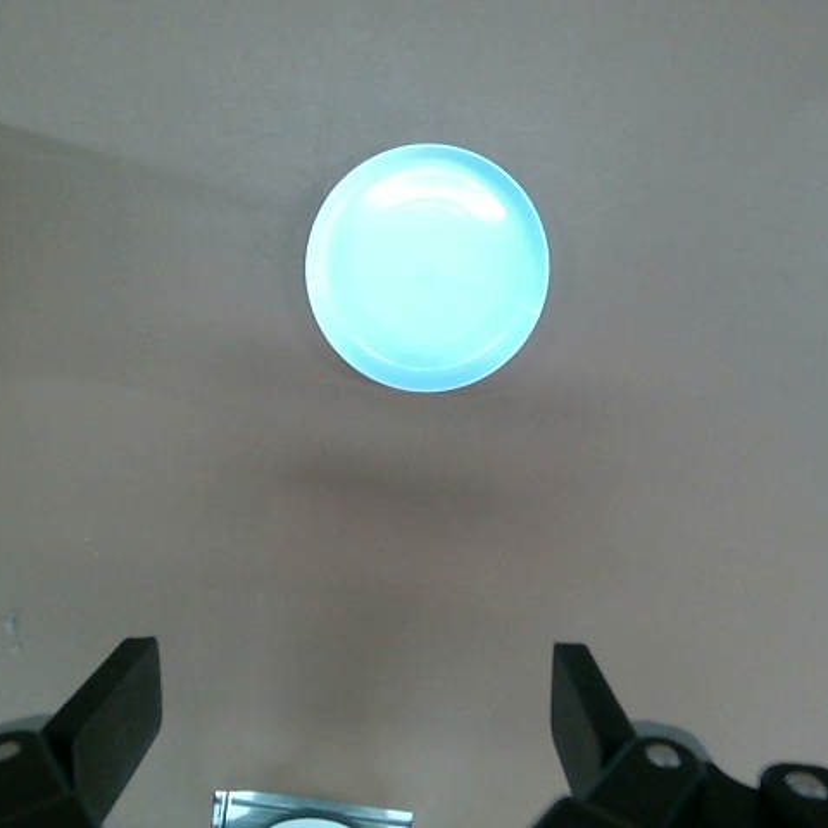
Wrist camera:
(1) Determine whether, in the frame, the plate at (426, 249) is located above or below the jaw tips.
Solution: In the frame, the plate at (426, 249) is above the jaw tips.
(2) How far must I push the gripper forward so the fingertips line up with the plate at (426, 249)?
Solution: About 37.2 cm.
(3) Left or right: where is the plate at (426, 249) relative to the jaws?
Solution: Right, that's it.
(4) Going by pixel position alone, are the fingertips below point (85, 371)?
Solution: Yes.
